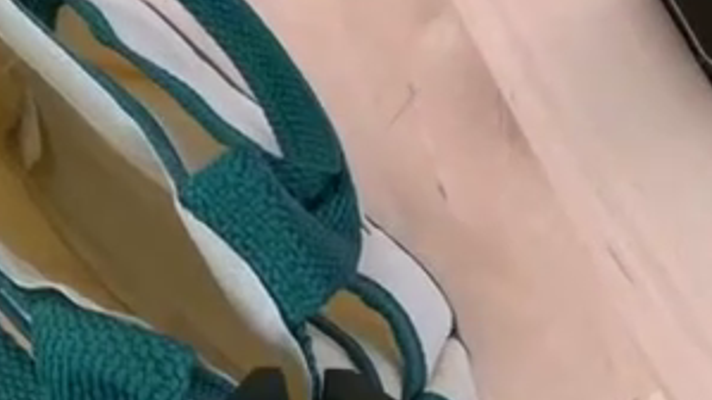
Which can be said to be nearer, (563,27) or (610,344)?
(610,344)

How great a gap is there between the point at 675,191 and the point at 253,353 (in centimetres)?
18.4

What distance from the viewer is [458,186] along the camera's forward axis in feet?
0.848

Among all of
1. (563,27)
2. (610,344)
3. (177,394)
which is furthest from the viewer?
(563,27)

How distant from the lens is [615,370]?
245 millimetres

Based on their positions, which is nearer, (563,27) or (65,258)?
(65,258)

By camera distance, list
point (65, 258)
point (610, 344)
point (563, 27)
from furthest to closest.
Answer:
point (563, 27) > point (610, 344) > point (65, 258)

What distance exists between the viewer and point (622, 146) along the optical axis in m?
0.260

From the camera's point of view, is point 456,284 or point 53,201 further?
point 456,284

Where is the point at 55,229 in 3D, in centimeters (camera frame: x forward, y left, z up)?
(12.9, 5.2, -0.5)

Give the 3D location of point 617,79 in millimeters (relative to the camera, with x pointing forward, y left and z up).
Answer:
(264, -81, 37)

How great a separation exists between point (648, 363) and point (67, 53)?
0.199 m

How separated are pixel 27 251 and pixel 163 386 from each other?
35mm

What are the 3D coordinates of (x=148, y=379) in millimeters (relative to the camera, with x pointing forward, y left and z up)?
(104, 29, -25)

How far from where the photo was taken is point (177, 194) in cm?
10.6

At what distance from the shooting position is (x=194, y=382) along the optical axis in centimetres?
10.4

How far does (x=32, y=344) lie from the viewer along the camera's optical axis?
4.32 inches

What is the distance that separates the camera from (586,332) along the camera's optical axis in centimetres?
24.8

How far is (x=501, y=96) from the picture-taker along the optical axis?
26.4 cm

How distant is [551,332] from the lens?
0.248 meters

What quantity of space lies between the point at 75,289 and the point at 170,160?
0.027 m

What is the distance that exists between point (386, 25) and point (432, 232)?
7.2 centimetres
